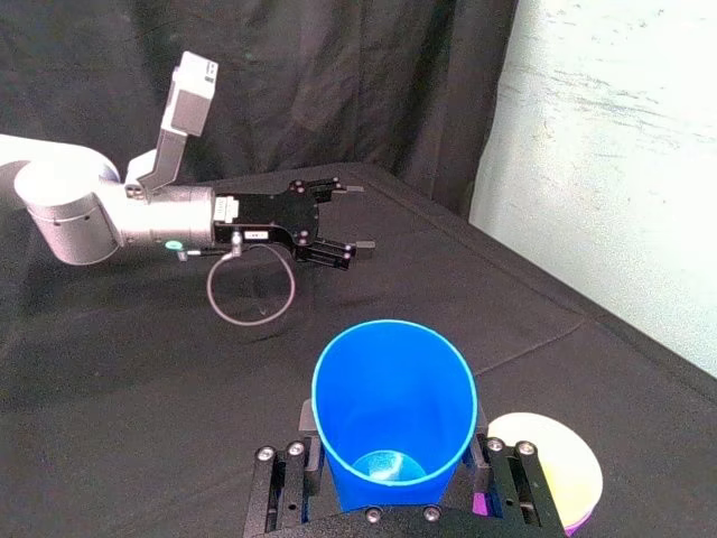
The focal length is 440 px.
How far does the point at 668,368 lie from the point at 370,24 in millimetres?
685

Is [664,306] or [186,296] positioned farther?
[664,306]

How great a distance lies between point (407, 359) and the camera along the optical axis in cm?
18.2

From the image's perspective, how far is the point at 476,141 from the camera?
0.85m

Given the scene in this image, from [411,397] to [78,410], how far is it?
32.4 cm

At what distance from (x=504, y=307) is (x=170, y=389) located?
0.36 metres

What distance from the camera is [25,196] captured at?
1.137 feet

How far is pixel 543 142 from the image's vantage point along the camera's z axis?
0.86 meters

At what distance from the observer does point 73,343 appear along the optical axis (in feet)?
1.44

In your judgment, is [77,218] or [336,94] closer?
[77,218]

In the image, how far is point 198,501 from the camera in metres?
0.31

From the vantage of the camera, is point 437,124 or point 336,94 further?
point 437,124

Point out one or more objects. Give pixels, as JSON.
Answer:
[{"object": "purple cup", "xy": [578, 525]}, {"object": "yellow-green cup", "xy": [545, 462]}]

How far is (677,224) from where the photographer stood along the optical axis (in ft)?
2.20

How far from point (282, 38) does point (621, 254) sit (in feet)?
2.25

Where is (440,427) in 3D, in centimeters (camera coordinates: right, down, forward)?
(3.2, 6.3, 18.3)

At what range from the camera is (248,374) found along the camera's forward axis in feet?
1.35

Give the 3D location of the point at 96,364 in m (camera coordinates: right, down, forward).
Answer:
(-0.252, 0.084, 0.415)
